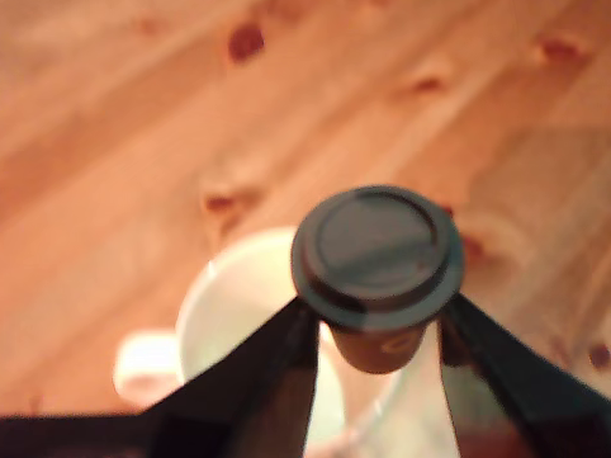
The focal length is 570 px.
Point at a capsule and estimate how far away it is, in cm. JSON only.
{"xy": [378, 264], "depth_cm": 11.2}
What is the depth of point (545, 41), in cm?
44.1
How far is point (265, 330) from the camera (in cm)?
10.5
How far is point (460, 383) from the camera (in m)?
0.101
